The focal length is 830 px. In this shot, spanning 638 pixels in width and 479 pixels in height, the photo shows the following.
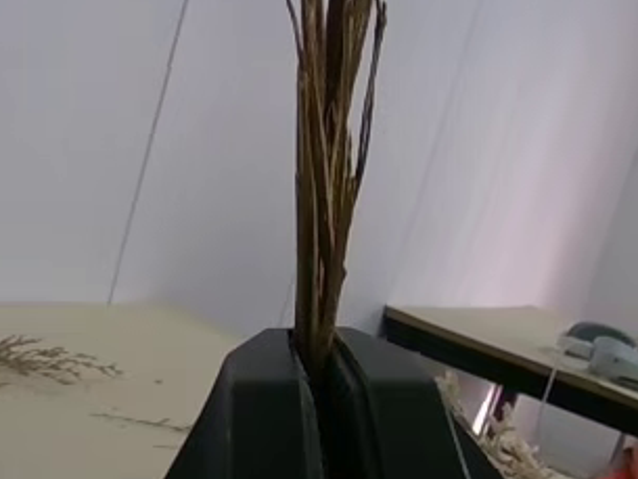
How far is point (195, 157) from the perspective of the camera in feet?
2.87

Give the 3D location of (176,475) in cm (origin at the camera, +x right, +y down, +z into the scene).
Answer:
(-1.2, 2.0, 6.8)

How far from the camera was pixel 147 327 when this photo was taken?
31.43 inches

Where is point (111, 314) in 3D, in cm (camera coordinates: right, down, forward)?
(-20.6, 7.5, 80.4)

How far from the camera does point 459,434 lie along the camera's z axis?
0.07 meters

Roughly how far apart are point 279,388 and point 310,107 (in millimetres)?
31

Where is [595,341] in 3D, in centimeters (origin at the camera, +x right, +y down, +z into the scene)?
(42.2, 16.0, 129.5)

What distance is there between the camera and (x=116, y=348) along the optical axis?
2.298 ft

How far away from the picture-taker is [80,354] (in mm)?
646

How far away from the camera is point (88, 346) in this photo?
674mm

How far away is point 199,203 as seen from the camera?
0.91 m

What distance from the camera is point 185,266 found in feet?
3.01

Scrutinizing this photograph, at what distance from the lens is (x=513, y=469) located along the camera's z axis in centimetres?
42.6
